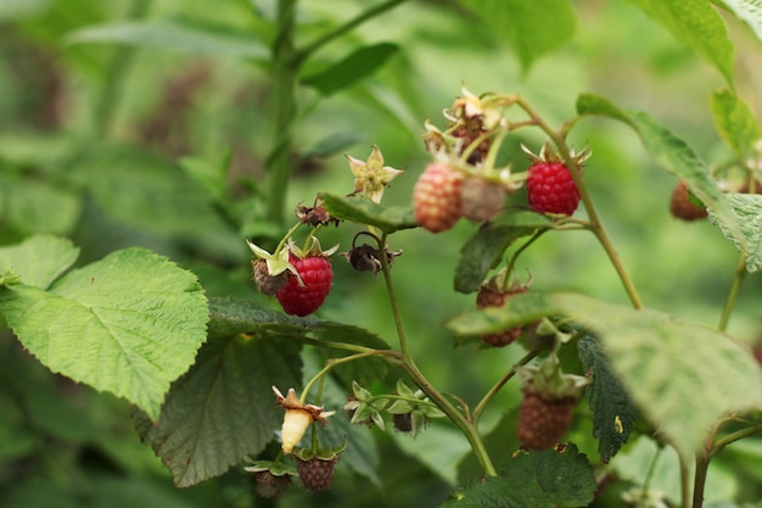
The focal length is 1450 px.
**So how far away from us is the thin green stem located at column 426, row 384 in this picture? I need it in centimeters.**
Depth: 37.3 cm.

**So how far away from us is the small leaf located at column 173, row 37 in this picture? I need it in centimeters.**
Depth: 60.0 cm.

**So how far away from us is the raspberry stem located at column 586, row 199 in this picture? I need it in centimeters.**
Depth: 35.4 cm.

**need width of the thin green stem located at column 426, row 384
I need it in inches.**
Around 0.1 in across.

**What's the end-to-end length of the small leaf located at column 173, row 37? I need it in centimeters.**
It comes to about 8.2 cm.

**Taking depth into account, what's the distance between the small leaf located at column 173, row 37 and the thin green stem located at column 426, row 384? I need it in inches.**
Close to 10.9 in.

